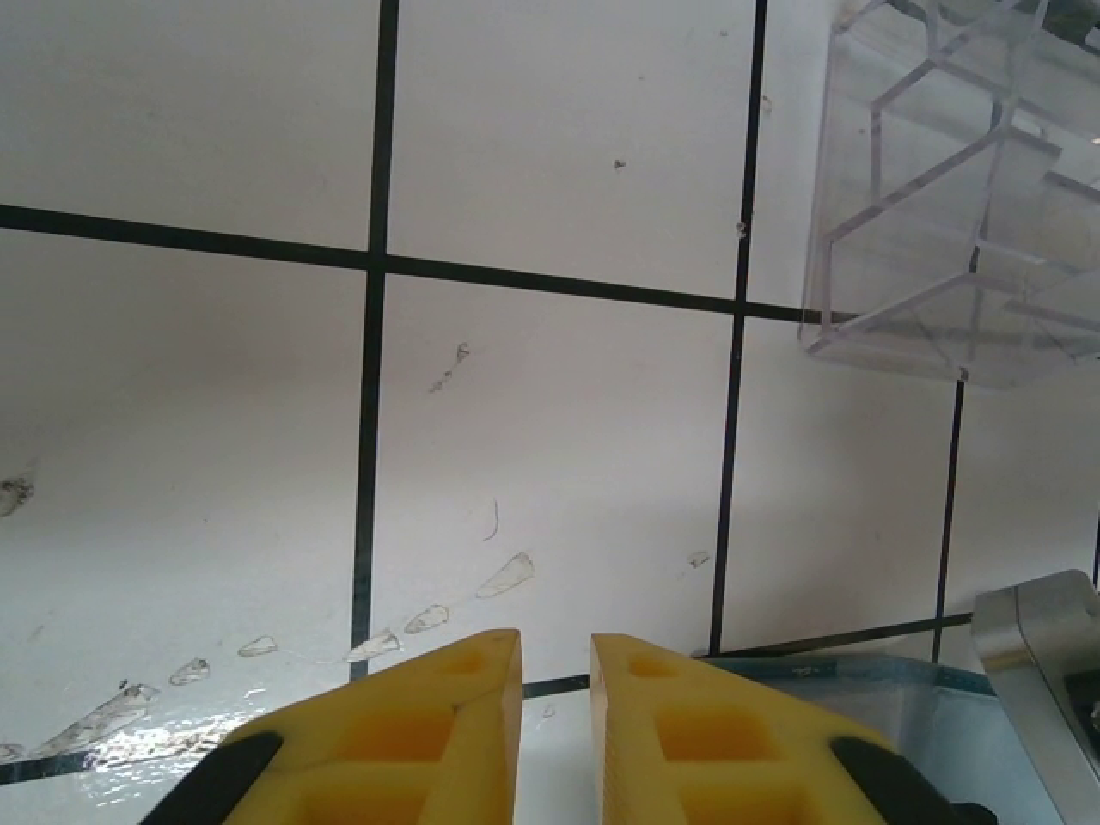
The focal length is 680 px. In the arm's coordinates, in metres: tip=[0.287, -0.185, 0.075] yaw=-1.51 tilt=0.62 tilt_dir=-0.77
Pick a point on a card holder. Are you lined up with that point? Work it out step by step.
Card holder: pixel (860, 679)
Going straight down, the gripper lands at: (416, 553)
Gap right in the picture ≈ 0.144 m
Gap up in the picture ≈ -0.058 m
Picture right, in the arm's axes = (cos(yaw), sin(yaw)) = (cos(-1.51), sin(-1.51)) = (0.061, -0.998)
Picture up, in the arm's axes = (-sin(yaw), cos(yaw)) = (0.998, 0.061)
Move = gap right × picture right + gap up × picture up = 0.144 × (0.061, -0.998) + (-0.058) × (0.998, 0.061) = (-0.049, -0.147) m
Target = tip + move = (0.287, -0.185) + (-0.049, -0.147) = (0.238, -0.332) m
Distance to move = √((-0.049)² + (-0.147)²) = 0.155 m
Lined up (within 0.02 m)? 0.155 ≥ 0.02, so no
